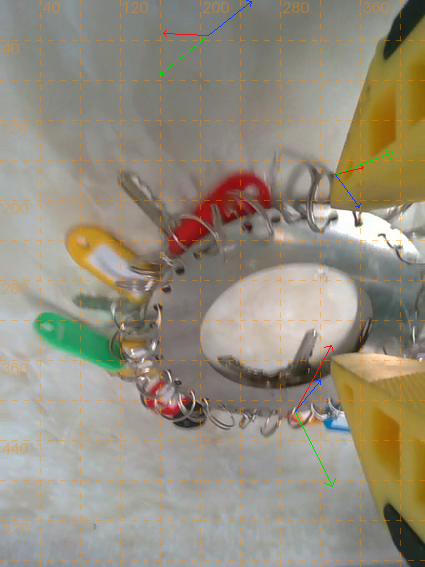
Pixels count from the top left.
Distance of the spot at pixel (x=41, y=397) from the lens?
~22.5 centimetres

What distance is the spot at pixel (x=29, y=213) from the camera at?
~14.1 centimetres

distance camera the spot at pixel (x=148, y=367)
~19.1 centimetres

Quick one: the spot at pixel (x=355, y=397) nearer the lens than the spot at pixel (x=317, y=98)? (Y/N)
Y

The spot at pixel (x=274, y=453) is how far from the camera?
~28.2 centimetres

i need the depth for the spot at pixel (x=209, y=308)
~16.4 centimetres

